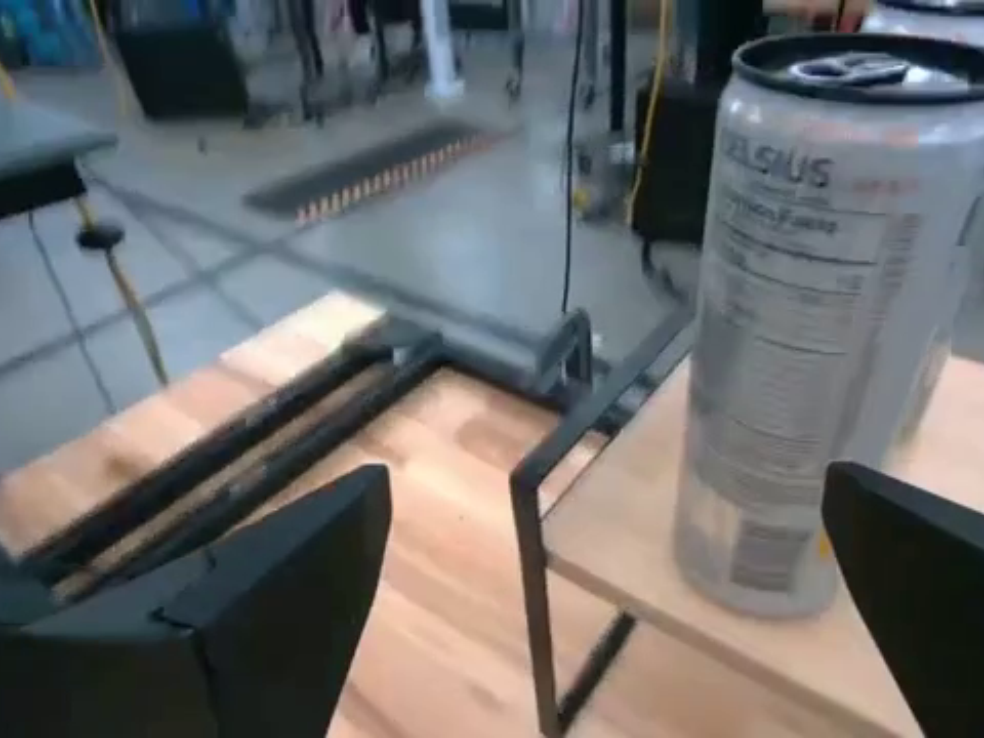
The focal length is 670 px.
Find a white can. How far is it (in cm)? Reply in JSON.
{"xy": [866, 113], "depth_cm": 12.0}
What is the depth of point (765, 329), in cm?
14.8
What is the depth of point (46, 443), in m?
1.765
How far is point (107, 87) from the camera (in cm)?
481.7
